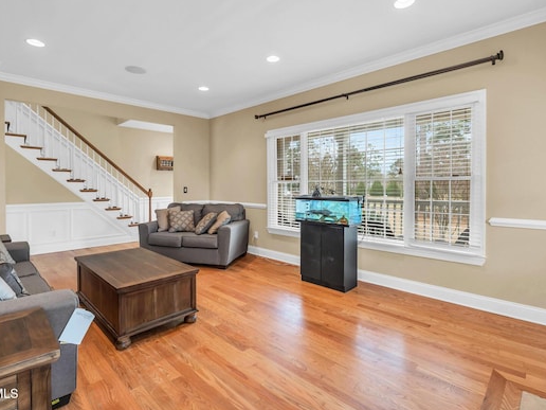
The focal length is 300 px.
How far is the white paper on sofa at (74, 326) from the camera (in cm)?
140.2
